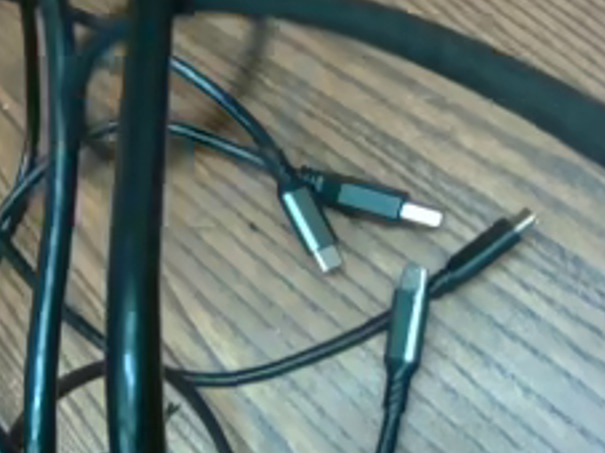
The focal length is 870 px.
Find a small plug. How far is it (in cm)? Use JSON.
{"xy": [297, 198], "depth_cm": 28.6}
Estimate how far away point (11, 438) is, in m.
0.29
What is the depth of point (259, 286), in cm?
28.7
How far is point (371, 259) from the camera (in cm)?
28.1
